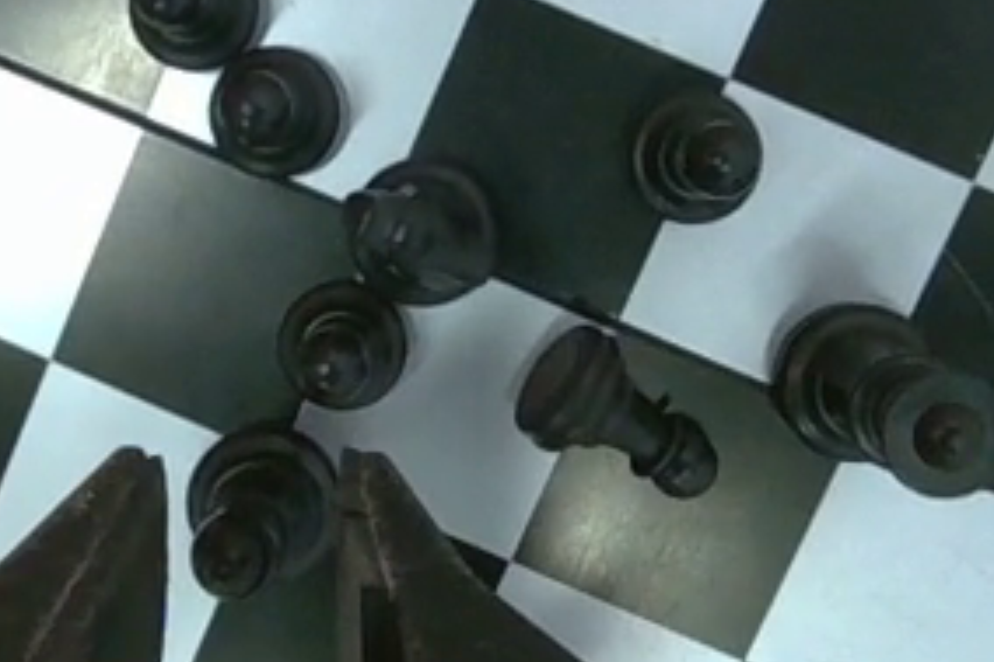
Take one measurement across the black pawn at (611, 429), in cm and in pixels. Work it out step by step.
True size ≈ 2.4 cm
Edges: (539, 357), (677, 495)
Size in the image = √((677 − 539)² + (495 − 357)²) = 195 px
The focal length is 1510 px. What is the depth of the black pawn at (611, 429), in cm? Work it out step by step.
Distance = focal length × true size ÷ size in the image = 1510 × 2.4 ÷ 195 = 18.6 cm
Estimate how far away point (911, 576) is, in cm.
18.5
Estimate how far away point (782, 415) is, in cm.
18.4
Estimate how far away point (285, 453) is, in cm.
18.5
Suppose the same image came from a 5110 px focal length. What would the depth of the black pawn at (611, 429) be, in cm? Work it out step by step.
Distance = focal length × true size ÷ size in the image = 5110 × 2.4 ÷ 195 = 62.9 cm
